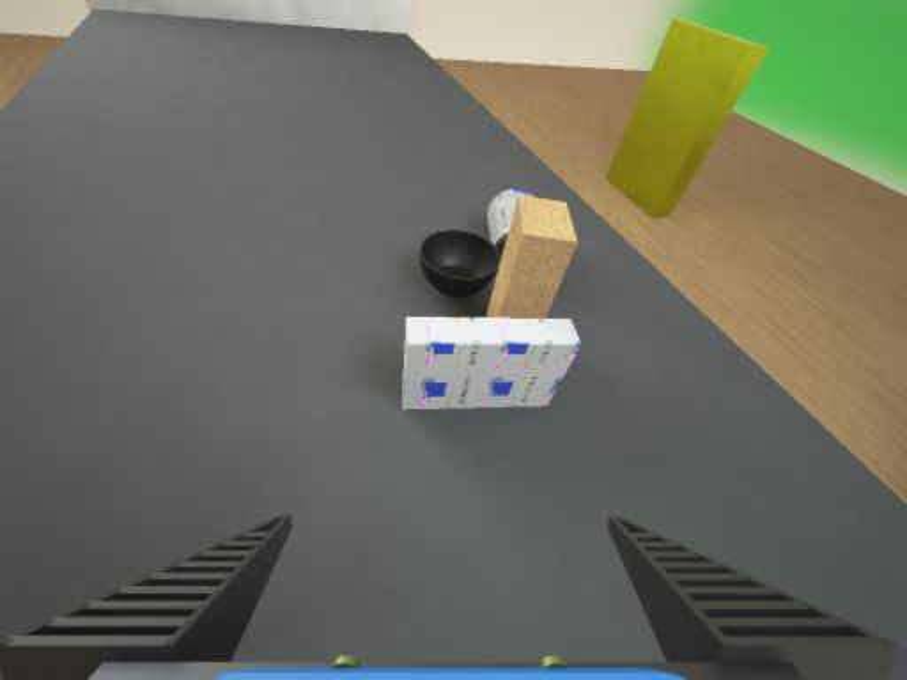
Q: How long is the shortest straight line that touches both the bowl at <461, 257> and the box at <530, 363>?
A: 11 centimetres
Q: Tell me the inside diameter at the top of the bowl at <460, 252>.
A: 10 centimetres
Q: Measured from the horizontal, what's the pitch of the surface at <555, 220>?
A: 0 degrees
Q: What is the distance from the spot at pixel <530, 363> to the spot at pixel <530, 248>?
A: 10 centimetres
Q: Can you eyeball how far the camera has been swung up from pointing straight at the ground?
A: 43 degrees
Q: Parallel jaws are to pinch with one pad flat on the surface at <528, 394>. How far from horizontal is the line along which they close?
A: 0 degrees
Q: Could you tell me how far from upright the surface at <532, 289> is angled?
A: 0 degrees
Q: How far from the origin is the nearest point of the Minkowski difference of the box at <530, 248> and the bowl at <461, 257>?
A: 2 centimetres
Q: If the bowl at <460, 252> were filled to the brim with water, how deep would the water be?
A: 4 centimetres
